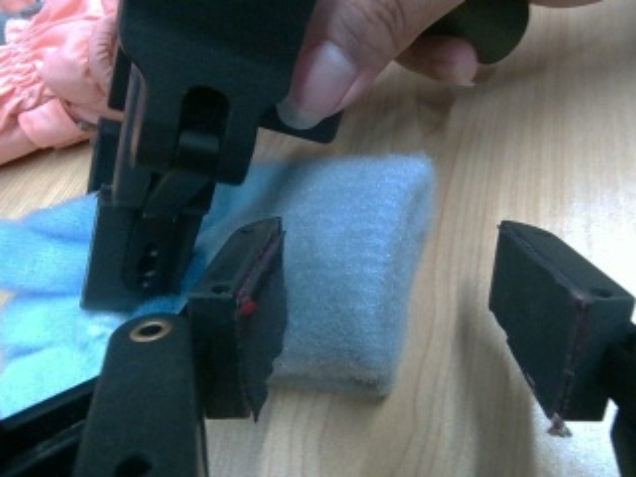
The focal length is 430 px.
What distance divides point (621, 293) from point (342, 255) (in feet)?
0.16

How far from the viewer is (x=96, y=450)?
4.8 cm

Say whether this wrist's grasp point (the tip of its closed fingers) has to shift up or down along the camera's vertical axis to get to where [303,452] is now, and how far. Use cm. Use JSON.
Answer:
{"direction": "down", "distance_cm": 4.5}

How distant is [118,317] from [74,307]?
0.050 ft

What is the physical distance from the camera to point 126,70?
0.13 m

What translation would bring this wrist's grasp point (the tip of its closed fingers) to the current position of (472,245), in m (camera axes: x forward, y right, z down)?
(0.012, 0.027, -0.006)

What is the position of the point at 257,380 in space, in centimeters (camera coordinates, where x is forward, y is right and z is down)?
(7.5, -1.0, 2.4)

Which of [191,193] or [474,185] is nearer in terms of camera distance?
[191,193]

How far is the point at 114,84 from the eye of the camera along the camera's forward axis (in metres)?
0.13

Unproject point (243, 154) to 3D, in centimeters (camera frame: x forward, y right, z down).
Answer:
(7.3, -1.2, -1.4)

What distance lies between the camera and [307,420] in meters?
0.11

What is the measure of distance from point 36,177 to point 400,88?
0.544 ft

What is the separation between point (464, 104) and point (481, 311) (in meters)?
0.08

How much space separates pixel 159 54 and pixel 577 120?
13.2 cm

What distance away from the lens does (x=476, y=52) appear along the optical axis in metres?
0.13

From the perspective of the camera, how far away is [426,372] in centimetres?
10.9

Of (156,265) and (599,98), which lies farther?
(599,98)

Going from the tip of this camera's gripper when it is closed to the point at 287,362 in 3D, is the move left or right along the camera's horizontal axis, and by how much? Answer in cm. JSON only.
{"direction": "left", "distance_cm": 2.5}

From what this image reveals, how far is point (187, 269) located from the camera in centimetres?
10.4

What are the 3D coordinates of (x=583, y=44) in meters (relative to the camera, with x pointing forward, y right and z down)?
(0.157, 0.102, -0.074)

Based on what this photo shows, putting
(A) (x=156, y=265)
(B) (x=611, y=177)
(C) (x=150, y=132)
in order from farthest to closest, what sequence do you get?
1. (B) (x=611, y=177)
2. (A) (x=156, y=265)
3. (C) (x=150, y=132)

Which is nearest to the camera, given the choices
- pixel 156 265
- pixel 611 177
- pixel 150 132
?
pixel 150 132

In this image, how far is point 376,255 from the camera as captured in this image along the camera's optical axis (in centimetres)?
8.8

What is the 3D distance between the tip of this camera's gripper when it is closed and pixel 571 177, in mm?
67

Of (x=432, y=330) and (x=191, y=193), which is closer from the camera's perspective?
(x=191, y=193)

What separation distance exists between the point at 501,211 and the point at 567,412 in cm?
7.0

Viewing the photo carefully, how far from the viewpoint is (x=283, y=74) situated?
0.250 ft
